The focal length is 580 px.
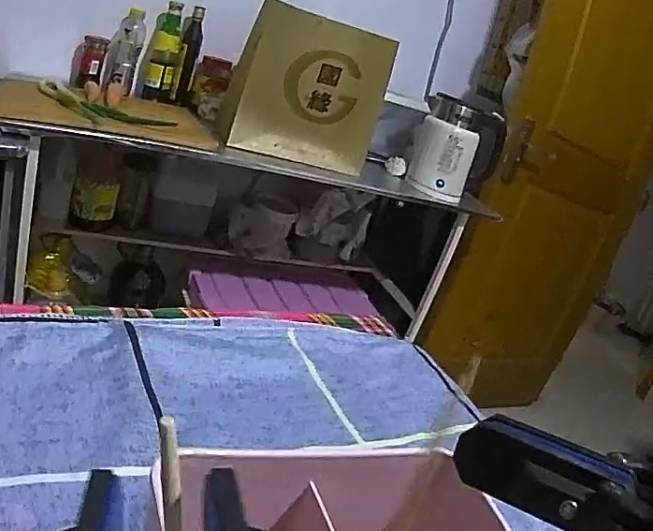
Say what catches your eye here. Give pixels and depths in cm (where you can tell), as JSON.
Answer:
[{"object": "chopstick", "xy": [172, 526]}, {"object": "pink holder", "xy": [474, 526], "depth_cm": 23.4}]

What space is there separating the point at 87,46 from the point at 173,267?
24.82 inches

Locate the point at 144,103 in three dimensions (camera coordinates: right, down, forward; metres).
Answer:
(-0.387, -0.369, 1.207)

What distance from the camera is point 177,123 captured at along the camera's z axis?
114.2cm

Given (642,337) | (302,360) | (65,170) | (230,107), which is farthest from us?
(642,337)

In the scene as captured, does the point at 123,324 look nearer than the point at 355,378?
Yes

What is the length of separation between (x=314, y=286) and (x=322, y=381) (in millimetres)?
1114

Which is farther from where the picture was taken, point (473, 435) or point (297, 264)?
point (297, 264)

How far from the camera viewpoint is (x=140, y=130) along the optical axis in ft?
3.302

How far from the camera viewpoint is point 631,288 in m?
3.645

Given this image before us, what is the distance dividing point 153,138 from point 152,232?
0.464 m

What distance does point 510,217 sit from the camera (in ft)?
5.181

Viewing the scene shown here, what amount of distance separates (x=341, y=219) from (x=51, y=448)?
1288 millimetres

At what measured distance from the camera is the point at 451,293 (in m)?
1.601

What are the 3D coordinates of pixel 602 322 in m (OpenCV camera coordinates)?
(1.845, 0.305, 3.483)

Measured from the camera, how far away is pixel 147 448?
1.196 feet

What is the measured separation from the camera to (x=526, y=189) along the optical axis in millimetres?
1563

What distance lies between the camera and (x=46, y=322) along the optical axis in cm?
42.4
